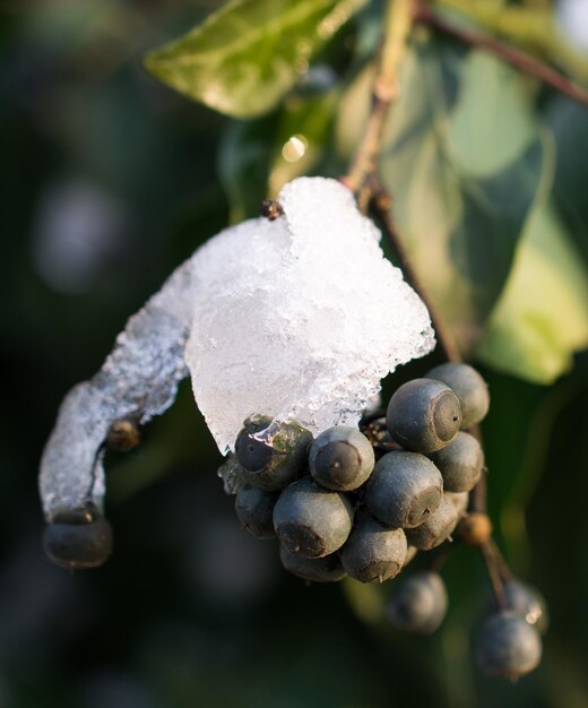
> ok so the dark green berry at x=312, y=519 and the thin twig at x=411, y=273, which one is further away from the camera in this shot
the thin twig
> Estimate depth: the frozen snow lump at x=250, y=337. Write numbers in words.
six inches
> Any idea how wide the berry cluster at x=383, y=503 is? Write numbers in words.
one inch
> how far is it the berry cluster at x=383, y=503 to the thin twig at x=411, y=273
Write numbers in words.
one inch
